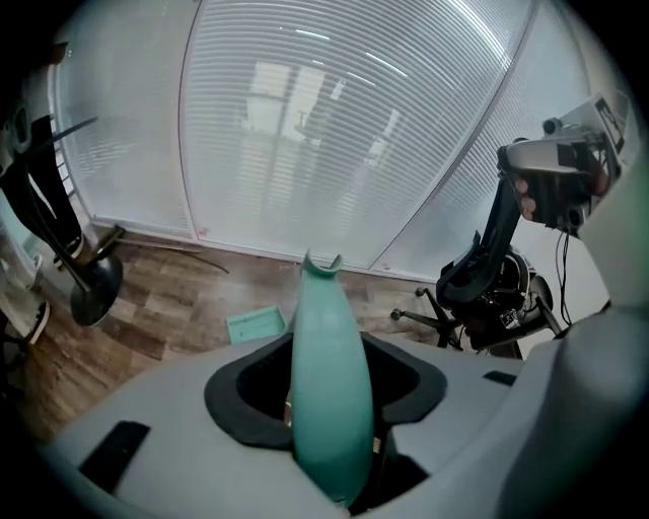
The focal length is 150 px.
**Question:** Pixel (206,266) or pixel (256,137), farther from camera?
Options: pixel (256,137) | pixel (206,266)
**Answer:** pixel (206,266)

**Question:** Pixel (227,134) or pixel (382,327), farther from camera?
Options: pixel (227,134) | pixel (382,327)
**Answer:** pixel (382,327)

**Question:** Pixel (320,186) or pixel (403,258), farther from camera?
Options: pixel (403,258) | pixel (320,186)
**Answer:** pixel (403,258)

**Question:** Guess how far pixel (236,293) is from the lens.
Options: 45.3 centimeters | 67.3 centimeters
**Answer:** 67.3 centimeters

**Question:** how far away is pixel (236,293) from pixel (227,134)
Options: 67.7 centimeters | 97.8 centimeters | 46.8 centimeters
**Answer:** 67.7 centimeters

